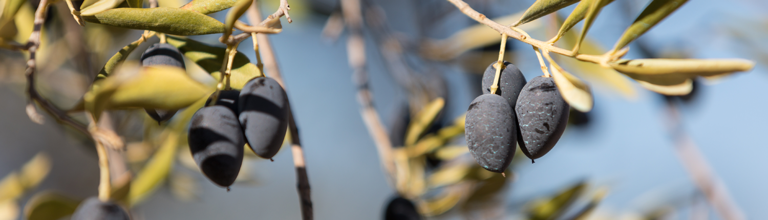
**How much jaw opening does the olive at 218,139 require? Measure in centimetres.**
Roughly 1.4 cm

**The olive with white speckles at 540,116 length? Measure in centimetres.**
Roughly 2.1 cm

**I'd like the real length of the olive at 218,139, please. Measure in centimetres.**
Roughly 2.4 cm

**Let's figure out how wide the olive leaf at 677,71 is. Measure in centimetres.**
Roughly 0.8 cm

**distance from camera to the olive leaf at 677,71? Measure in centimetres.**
Roughly 11.7 cm

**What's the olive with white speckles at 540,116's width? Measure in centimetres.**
Roughly 1.4 cm

